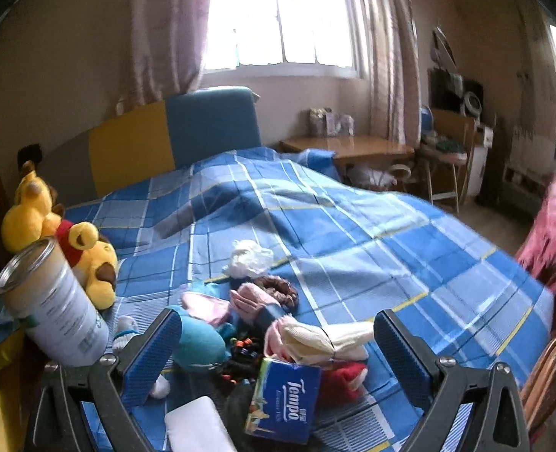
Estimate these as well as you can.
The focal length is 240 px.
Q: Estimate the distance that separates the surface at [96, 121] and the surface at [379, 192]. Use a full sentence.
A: distance from the surface at [96, 121] to the surface at [379, 192] is roughly 144 centimeters
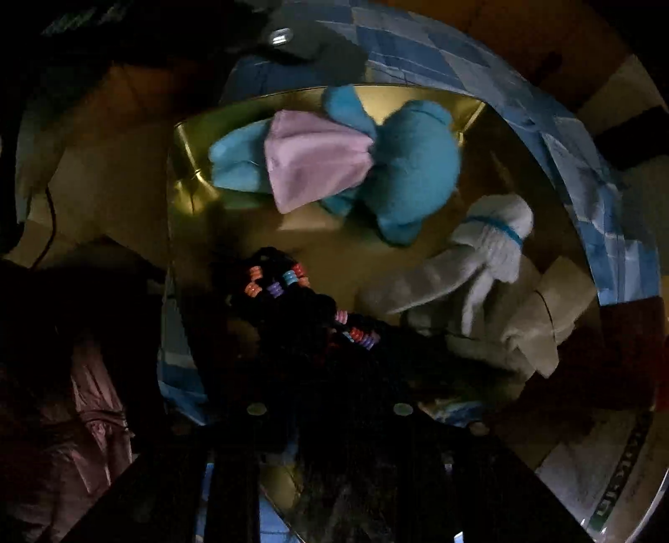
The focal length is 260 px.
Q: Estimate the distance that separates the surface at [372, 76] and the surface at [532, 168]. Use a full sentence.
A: distance from the surface at [372, 76] to the surface at [532, 168] is roughly 20 centimeters
